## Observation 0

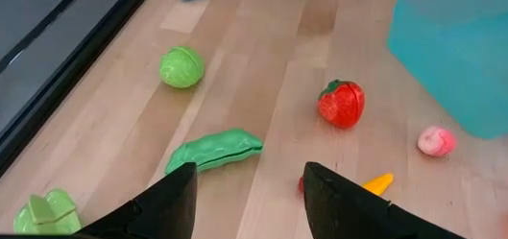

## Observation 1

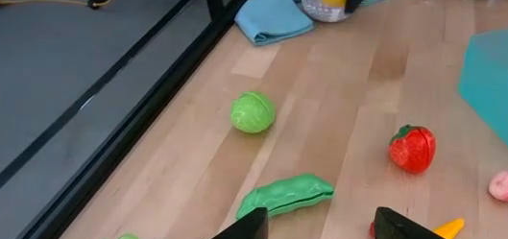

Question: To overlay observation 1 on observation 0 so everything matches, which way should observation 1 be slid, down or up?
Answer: up

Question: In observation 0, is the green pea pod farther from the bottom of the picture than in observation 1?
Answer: yes

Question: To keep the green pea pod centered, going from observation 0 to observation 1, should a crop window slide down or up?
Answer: down

